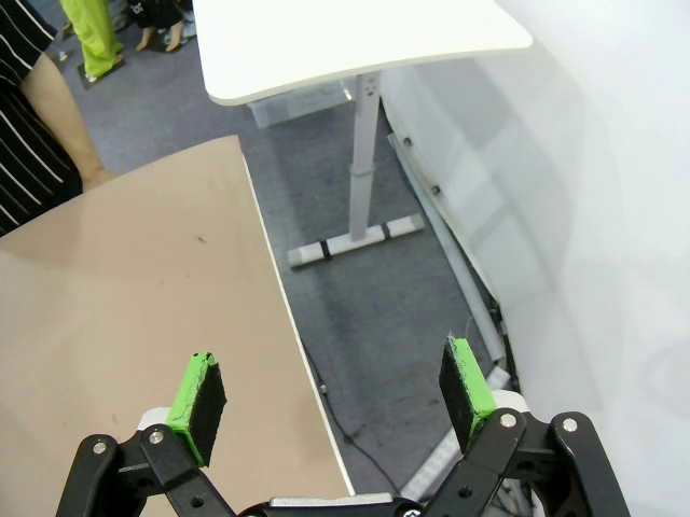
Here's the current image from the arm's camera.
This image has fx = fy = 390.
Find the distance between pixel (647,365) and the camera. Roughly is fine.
25 in
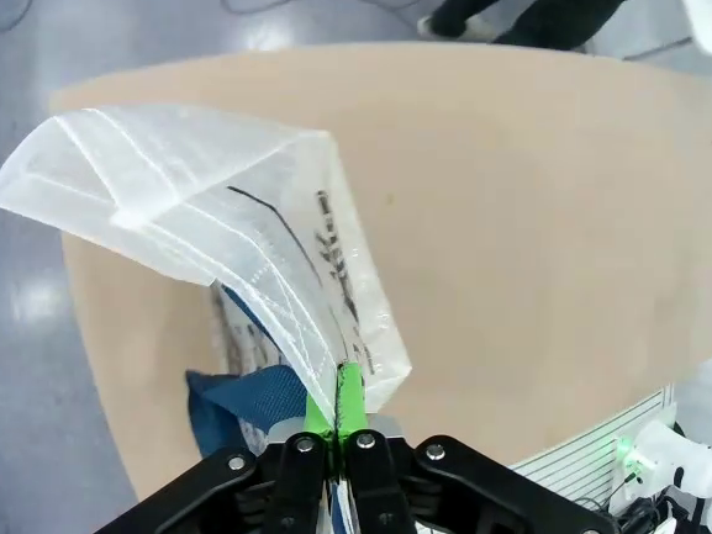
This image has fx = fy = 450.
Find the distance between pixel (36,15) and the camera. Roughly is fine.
42 in
